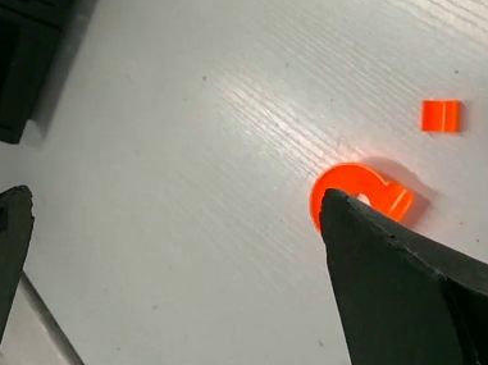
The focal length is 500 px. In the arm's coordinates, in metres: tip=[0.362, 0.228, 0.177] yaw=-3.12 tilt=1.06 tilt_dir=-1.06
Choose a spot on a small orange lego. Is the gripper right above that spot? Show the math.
Small orange lego: at (439, 113)
Where the gripper would land: (367, 174)
Gap right in the picture: about 0.033 m
Gap up in the picture: about 0.031 m
Picture right, in the arm's axes = (cos(yaw), sin(yaw)) = (cos(-3.12), sin(-3.12)) = (-1.000, -0.022)
Picture up, in the arm's axes = (-sin(yaw), cos(yaw)) = (0.022, -1.000)
Move = gap right * picture right + gap up * picture up = 0.033 * (-1.000, -0.022) + 0.031 * (0.022, -1.000) = (-0.032, -0.032) m
Goal = tip + move = (0.362, 0.228) + (-0.032, -0.032) = (0.330, 0.196) m
Distance to move = sqrt((-0.032)^2 + (-0.032)^2) = 0.045 m
Lined up (within 0.02 m)? 0.045 >= 0.02, so no
